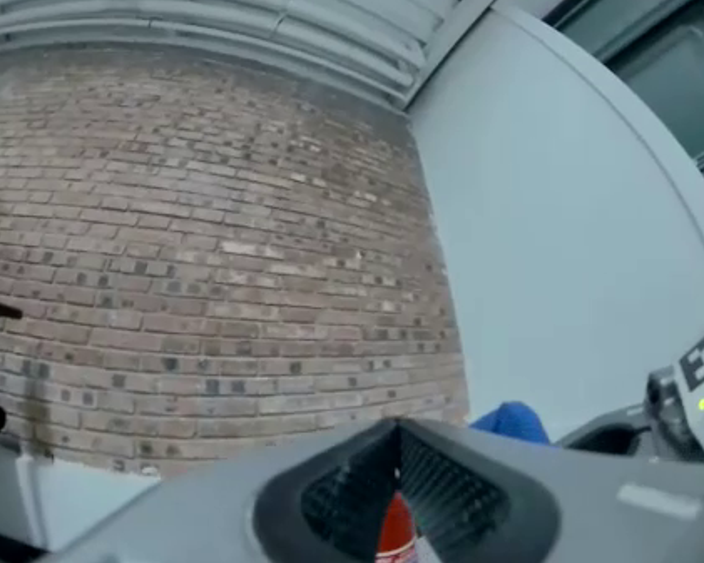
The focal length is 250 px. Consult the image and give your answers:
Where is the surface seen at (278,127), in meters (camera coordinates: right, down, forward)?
(-0.369, -0.747, 1.125)

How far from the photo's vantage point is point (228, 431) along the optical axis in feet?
2.006

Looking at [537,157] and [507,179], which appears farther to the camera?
[507,179]

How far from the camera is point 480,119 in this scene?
1116mm

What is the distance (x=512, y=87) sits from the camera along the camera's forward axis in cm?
92.9

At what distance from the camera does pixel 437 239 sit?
1.283 metres

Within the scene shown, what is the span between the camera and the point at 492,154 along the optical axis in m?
1.044

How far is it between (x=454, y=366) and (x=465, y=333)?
16.9 centimetres

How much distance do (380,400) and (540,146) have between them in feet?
3.948

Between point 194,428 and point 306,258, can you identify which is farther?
point 306,258

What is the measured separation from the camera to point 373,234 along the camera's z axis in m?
1.108

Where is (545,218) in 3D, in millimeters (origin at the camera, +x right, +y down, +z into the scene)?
(731, -255, 788)

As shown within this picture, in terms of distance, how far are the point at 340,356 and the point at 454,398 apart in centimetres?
53.9

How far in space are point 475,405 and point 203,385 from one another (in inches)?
41.07

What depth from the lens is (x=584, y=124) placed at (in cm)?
63.1

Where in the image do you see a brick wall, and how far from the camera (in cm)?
(173, 258), 73.1 cm

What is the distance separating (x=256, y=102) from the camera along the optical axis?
3.725 feet

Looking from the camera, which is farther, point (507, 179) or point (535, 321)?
point (507, 179)
